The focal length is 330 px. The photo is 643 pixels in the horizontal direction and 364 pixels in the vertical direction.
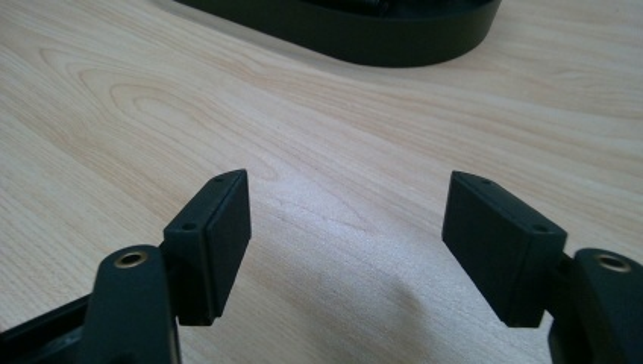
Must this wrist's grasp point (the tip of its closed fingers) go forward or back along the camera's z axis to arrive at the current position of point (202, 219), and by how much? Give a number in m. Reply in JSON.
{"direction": "back", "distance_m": 0.040}

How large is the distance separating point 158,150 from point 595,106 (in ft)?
0.76

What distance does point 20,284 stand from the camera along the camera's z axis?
0.406 feet

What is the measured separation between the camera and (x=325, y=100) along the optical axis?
0.18m

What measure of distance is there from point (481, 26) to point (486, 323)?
17.1 cm

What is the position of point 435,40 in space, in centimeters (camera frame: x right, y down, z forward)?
(6.6, -8.1, 18.6)

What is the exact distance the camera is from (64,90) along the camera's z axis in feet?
0.63

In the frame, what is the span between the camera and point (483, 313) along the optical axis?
11.5cm

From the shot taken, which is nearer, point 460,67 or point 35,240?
point 35,240

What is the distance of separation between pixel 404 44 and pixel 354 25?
3.0 centimetres

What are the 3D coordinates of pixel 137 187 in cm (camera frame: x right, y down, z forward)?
(-8.3, 0.2, 14.9)

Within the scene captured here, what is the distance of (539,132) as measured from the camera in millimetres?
166

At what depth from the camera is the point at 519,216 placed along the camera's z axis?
2.96 inches

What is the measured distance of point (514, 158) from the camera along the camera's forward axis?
0.513 ft

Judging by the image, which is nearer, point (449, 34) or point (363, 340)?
point (363, 340)

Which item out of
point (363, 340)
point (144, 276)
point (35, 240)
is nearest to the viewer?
point (144, 276)

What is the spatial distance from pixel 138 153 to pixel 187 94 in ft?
0.15

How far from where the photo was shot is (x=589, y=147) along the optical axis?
0.525 feet

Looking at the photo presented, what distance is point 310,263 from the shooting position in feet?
0.41

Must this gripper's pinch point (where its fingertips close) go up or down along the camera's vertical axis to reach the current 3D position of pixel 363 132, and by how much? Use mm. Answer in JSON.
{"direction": "up", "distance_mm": 34}

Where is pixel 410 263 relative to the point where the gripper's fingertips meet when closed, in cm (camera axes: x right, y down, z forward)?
(2.5, 2.2, 1.3)

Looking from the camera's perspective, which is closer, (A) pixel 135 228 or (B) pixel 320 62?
(A) pixel 135 228

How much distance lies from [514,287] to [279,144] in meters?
0.12

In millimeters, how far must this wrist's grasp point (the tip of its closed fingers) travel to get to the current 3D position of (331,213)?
28

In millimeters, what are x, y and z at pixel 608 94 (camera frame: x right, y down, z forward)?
(162, -49, 183)

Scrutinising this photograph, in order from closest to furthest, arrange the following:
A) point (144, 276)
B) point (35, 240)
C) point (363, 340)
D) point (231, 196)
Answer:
point (144, 276), point (231, 196), point (363, 340), point (35, 240)

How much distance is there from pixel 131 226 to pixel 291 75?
0.389 feet
